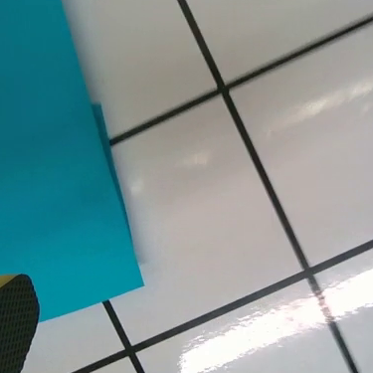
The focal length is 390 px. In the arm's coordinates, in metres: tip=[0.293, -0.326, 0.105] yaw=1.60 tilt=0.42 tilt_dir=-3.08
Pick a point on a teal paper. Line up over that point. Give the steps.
Teal paper: at (2, 109)
Going straight down, the gripper lands at: (225, 210)
Offset right in the picture ~ -0.107 m
Offset up in the picture ~ 0.050 m
Picture right, in the arm's axes = (cos(yaw), sin(yaw)) = (cos(1.60), sin(1.60)) = (-0.029, 1.000)
Picture up, in the arm's axes = (-sin(yaw), cos(yaw)) = (-1.000, -0.029)
Move = offset right * picture right + offset up * picture up = -0.107 * (-0.029, 1.000) + 0.050 * (-1.000, -0.029) = (-0.047, -0.108) m
New position = tip + move = (0.293, -0.326) + (-0.047, -0.108) = (0.246, -0.434) m
Distance to move = sqrt((-0.047)**2 + (-0.108)**2) = 0.118 m
Lined up before moving (within 0.02 m)? 0.118 >= 0.02, so no
